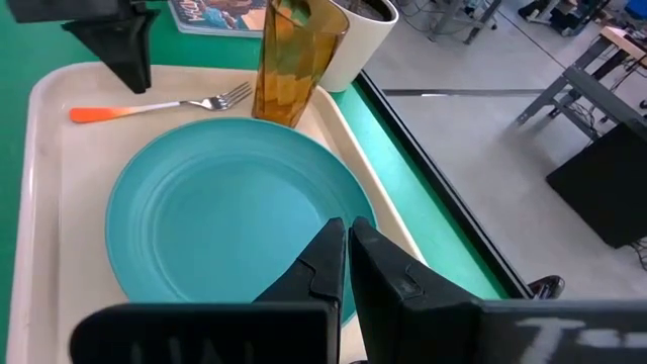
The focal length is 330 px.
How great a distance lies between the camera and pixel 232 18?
21.66 inches

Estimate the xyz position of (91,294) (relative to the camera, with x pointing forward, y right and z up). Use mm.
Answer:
(251, -177, -88)

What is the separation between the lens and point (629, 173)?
180.4 centimetres

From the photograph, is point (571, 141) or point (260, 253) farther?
point (571, 141)

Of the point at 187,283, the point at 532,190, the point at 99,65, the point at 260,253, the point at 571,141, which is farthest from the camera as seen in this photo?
the point at 571,141

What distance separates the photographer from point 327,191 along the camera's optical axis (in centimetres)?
37.5

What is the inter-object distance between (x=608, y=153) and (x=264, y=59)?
2278 millimetres

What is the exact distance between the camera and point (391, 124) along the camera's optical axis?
525 mm

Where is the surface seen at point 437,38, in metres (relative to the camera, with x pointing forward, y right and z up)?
(3.075, 1.087, 1.319)

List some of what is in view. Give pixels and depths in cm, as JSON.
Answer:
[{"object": "cup", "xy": [291, 62], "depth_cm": 34.4}, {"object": "fork", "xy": [152, 106], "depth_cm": 38.2}]

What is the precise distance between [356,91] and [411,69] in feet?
7.162

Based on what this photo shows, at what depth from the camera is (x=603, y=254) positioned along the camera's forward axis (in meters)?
1.903

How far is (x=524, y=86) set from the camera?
3081 millimetres

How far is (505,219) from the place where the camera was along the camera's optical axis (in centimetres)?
180.0

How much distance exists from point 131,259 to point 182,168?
10.3 cm

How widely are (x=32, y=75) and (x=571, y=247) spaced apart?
233.6 cm

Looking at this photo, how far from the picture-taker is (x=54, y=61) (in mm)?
377

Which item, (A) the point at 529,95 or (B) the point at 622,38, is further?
(A) the point at 529,95
